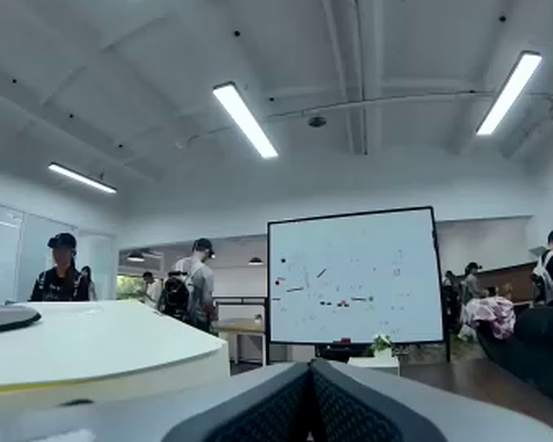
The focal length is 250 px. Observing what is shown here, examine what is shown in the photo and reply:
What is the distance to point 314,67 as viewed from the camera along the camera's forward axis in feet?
9.02

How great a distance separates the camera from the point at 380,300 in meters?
1.46

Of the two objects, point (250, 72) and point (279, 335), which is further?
point (250, 72)

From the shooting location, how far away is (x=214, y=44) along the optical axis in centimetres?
253.1

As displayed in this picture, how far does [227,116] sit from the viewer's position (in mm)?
3783

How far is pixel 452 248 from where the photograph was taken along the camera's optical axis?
13.305 feet

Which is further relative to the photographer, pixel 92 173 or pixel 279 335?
pixel 92 173

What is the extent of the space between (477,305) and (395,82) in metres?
2.73

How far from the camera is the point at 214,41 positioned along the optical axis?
248.4 centimetres

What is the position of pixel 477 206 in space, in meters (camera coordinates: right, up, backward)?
(3.197, 0.302, -3.202)

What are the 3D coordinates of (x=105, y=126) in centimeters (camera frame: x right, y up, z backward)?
(-296.0, 164.5, -381.0)

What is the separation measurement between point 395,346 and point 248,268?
3929 millimetres

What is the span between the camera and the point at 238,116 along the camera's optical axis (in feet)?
7.93

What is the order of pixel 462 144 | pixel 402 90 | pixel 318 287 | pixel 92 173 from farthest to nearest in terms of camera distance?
pixel 92 173 > pixel 462 144 > pixel 402 90 > pixel 318 287

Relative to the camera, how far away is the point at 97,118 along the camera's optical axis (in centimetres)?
358.4

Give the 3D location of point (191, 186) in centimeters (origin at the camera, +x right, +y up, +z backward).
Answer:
(-175.5, 71.6, -507.1)

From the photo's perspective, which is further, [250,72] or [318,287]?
[250,72]

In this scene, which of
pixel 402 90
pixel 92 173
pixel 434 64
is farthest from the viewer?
pixel 92 173

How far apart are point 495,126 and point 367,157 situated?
2.11m

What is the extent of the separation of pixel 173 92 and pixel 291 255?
3004mm

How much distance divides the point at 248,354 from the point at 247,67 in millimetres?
4062

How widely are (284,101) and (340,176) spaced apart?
153.0cm

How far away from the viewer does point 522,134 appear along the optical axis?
260.6 centimetres
